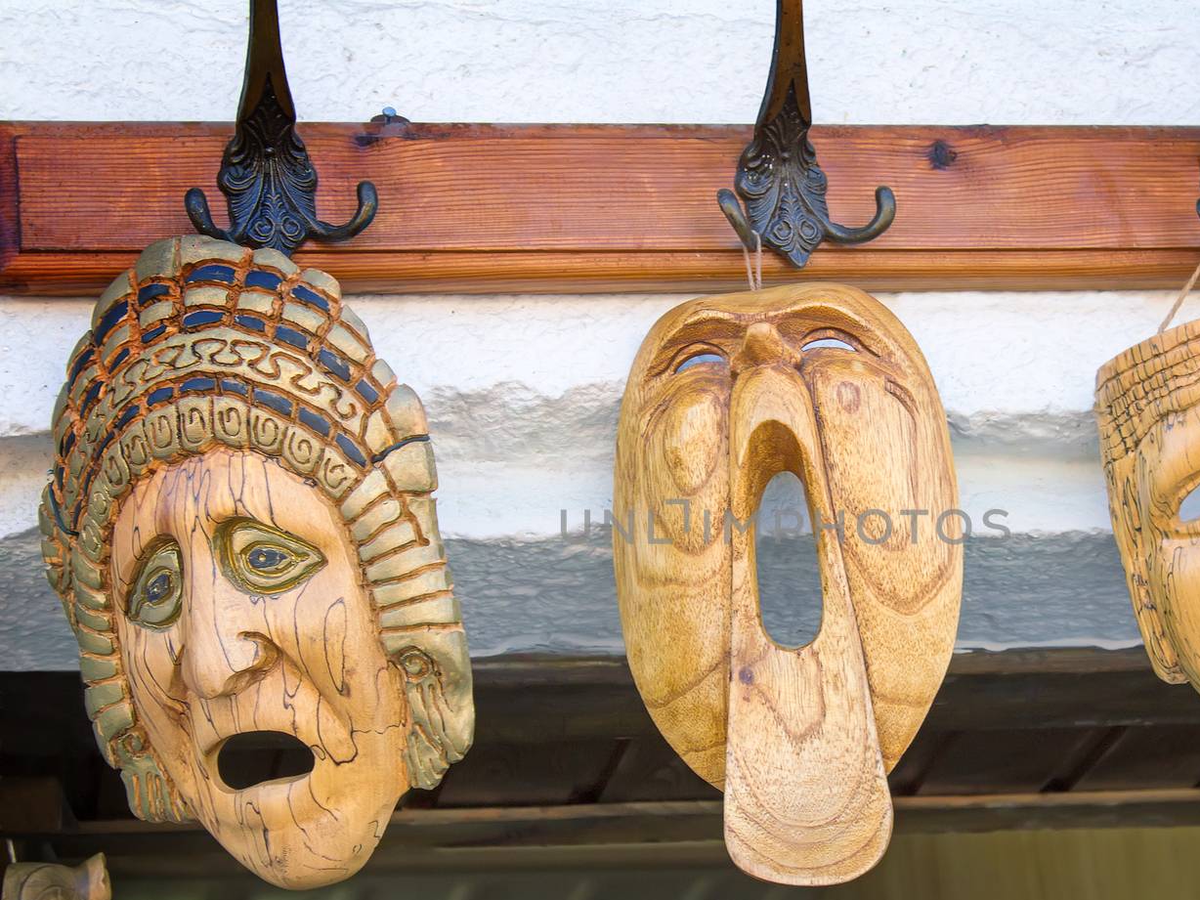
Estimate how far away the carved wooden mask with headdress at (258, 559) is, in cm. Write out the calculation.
Edge pixels: (189, 235), (307, 887)
Actual size ≈ 33.5 cm
Size in the image = √((307 − 189)² + (887 − 235)²) = 663 px
Focal length ≈ 5130 px
Distance from the camera = focal length × actual size ÷ size in the image = 5130 × 33.5 ÷ 663 = 259.2 cm
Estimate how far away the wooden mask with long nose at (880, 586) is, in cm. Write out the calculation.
Edge pixels: (786, 287), (786, 884)
Actual size ≈ 30.5 cm
Size in the image = 884 − 287 = 597 px
Distance from the camera = focal length × actual size ÷ size in the image = 5130 × 30.5 ÷ 597 = 262.1 cm
